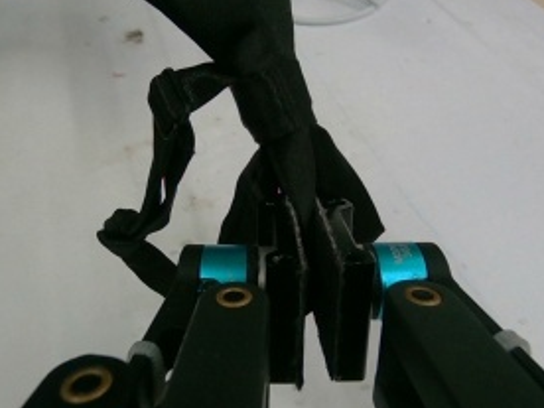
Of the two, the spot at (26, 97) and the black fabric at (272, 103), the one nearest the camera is the black fabric at (272, 103).
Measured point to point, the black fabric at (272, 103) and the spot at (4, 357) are 23 cm apart.
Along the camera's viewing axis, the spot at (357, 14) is 38 cm out.
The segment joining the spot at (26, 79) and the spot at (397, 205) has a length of 33 cm.
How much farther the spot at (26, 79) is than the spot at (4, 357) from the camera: 15 cm.
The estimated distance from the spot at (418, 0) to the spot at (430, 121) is 15 cm.
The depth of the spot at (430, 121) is 31 cm.
